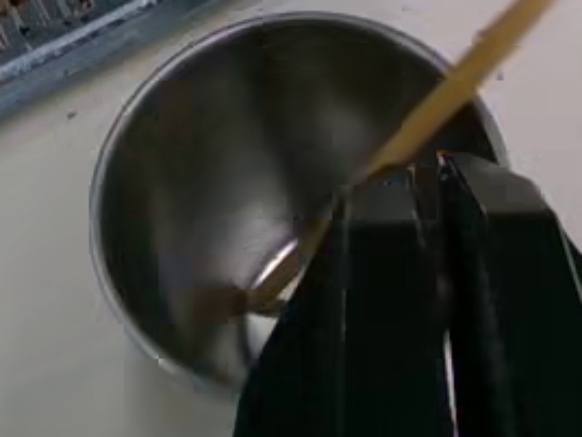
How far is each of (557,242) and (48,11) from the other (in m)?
0.212

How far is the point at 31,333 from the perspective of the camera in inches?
8.89

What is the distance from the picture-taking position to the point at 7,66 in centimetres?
24.7

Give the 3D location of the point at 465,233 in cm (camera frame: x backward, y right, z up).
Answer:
(-7.8, 1.6, -0.1)

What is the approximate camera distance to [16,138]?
9.66 inches

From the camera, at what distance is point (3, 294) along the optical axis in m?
0.230

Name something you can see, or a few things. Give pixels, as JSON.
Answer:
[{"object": "skewer", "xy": [494, 48]}, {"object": "cup", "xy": [229, 192]}]

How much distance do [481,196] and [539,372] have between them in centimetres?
2.1

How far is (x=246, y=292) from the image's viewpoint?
0.203 m

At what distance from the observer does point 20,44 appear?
0.250 m

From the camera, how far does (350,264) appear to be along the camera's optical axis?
0.072 meters

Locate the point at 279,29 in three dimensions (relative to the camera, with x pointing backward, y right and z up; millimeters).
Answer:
(-173, -2, 38)

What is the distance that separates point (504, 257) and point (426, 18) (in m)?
0.192

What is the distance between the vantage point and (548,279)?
70 mm
